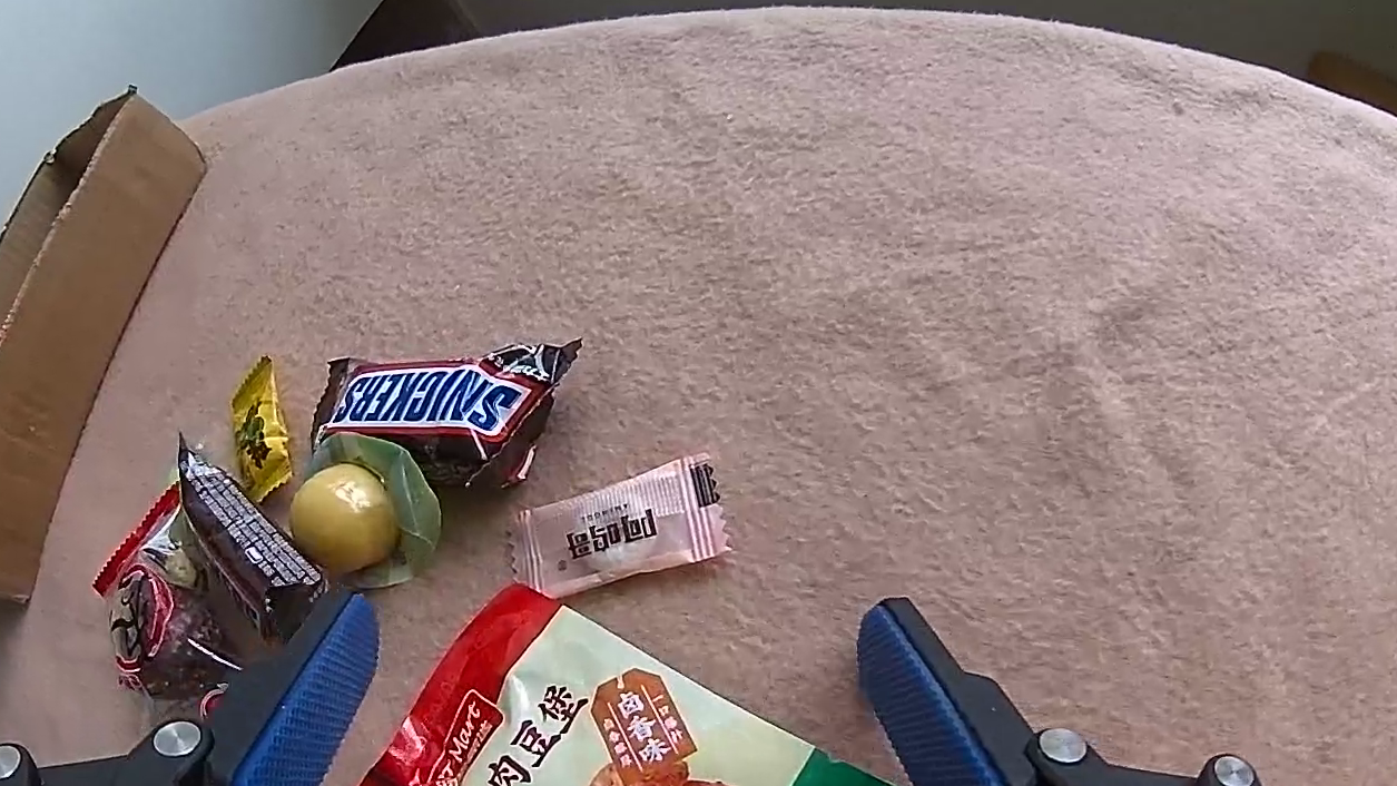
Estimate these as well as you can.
how wide would u say the pale pink sachet at pixel column 619, row 542 is
[inches] -> 0.8 inches
Depth of the pinkish-brown cloth-covered table at pixel column 942, row 269 from the viewer in inches? -> 5.4 inches
what depth is the round yellow sweet at pixel column 346, row 517 at
[inches] -> 6.0 inches
